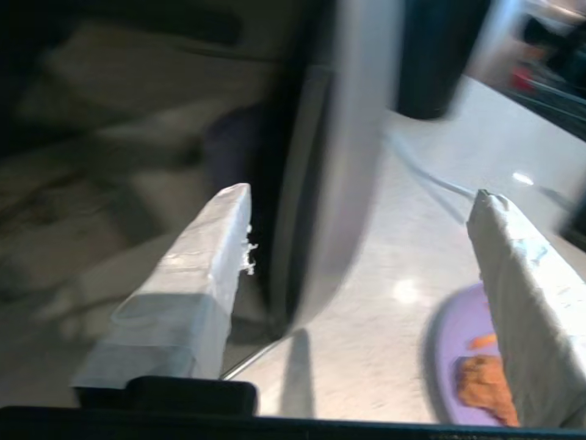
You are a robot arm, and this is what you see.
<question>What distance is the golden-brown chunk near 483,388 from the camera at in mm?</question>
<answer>291</answer>
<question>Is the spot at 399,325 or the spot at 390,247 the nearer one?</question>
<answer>spot at 399,325</answer>
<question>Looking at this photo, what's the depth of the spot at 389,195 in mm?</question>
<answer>465</answer>
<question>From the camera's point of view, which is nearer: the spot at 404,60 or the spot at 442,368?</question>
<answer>spot at 442,368</answer>
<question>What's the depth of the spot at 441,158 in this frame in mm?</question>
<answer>523</answer>
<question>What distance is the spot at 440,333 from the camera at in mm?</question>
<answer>329</answer>
